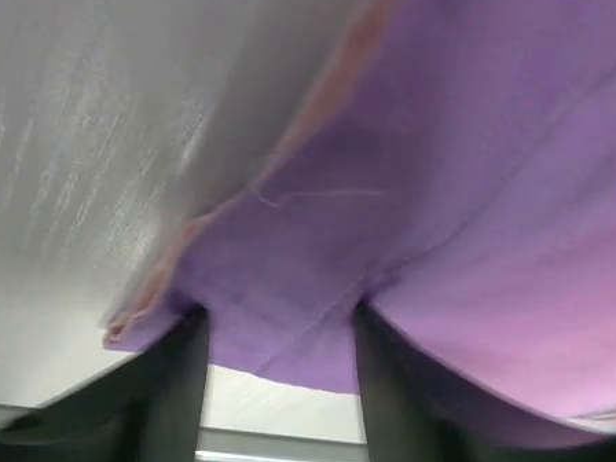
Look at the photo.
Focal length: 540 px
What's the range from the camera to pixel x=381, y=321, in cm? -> Roughly 12.6 cm.
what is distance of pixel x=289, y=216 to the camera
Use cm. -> Roughly 10.8 cm.
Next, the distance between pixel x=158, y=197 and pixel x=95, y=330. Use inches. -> Roughly 2.3 in.
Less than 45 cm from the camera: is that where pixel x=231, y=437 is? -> Yes.
